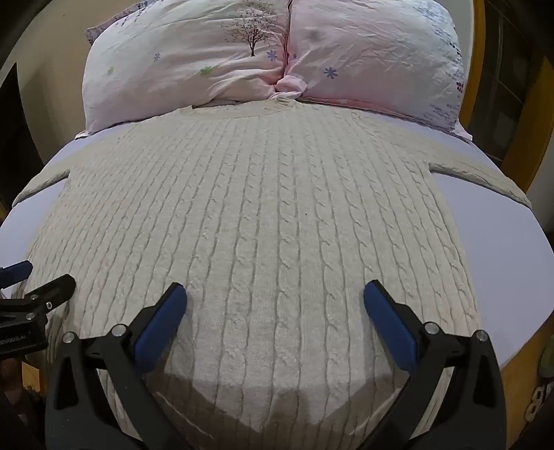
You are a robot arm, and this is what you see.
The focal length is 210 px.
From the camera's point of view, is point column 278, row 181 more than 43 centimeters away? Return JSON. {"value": false}
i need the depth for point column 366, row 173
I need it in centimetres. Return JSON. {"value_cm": 20.2}
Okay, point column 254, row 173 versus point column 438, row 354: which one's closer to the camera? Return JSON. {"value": "point column 438, row 354"}
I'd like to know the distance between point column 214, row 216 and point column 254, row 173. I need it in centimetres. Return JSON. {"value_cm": 6.1}
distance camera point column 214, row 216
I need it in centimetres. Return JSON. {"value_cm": 16.5}
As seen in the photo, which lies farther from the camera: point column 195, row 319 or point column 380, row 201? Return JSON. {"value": "point column 380, row 201"}
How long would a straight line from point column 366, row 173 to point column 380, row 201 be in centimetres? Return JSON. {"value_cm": 4.2}
